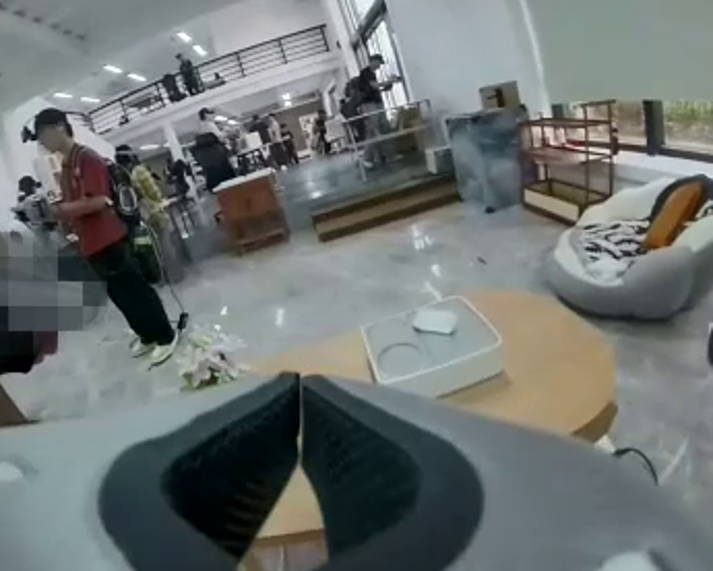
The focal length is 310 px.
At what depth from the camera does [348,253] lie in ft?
8.593

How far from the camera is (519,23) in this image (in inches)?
75.62

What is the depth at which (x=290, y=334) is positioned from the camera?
1805 millimetres

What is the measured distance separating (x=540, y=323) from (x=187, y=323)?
7.285ft

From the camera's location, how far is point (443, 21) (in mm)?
2642

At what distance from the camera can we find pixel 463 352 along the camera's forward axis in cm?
63.9

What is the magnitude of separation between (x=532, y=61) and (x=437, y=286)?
6.807ft

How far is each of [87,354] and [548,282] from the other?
3.212m

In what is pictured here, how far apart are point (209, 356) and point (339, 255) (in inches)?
80.22

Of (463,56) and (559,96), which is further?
(463,56)

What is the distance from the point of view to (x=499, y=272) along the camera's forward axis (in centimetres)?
184.4

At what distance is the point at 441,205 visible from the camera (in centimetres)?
305.9

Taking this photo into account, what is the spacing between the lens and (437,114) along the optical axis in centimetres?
372.2

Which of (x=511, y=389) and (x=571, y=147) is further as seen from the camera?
(x=571, y=147)

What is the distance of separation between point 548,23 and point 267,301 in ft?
9.990

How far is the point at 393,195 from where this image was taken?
10.744 feet

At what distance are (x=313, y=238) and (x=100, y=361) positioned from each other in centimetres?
220.3

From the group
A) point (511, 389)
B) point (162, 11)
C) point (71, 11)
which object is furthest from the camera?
point (162, 11)

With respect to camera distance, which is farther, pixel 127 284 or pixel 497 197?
pixel 497 197

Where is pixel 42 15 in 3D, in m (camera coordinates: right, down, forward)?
(-2.715, -2.291, 1.209)

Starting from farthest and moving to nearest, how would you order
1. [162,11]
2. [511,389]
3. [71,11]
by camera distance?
[162,11]
[71,11]
[511,389]

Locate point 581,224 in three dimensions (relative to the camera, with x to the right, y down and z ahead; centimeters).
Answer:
(126.3, -28.4, 158.9)

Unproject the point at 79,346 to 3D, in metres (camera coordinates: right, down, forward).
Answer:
(-2.321, 0.647, 2.078)
